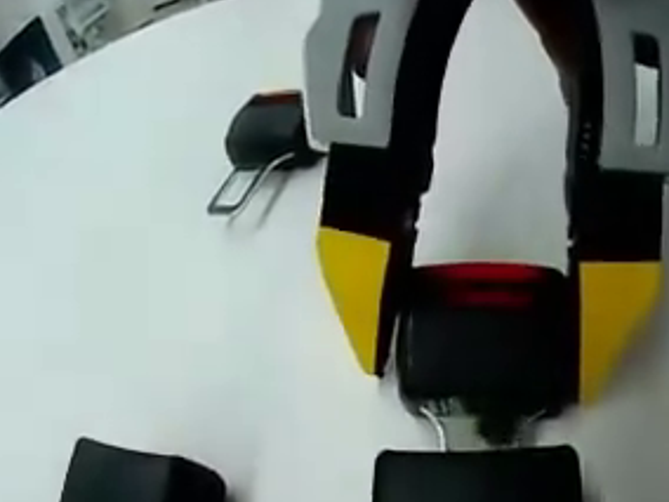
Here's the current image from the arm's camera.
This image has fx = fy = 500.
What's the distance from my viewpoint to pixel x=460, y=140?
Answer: 23 cm.
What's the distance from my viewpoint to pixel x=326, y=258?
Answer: 14 cm.
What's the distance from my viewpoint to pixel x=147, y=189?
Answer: 28 cm.
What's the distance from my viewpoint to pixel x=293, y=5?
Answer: 47 cm.
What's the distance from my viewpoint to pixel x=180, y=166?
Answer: 29 cm.
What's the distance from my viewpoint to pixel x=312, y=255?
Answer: 20 cm.
